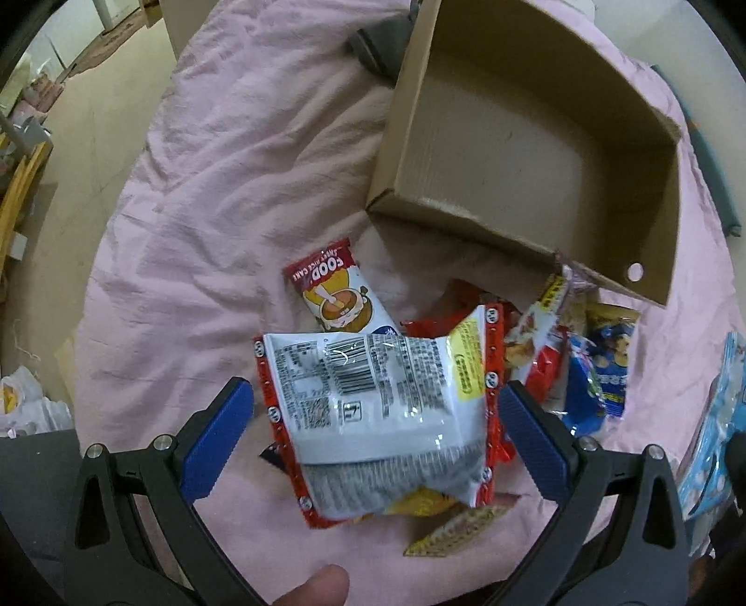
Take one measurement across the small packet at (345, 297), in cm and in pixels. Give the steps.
Actual span ≈ 3.6 cm
Edges: (314, 315), (369, 285)
Span in pixels = sqrt((369 - 314)^2 + (315 - 285)^2) = 63 px
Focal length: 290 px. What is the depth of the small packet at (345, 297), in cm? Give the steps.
Distance = focal length * actual span / span in pixels = 290 * 3.6 / 63 = 16.6 cm
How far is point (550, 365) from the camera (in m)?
0.143
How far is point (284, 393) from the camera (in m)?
0.122
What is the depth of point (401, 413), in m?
0.105
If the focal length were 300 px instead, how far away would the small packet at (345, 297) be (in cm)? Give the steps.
Distance = focal length * actual span / span in pixels = 300 * 3.6 / 63 = 17.1 cm
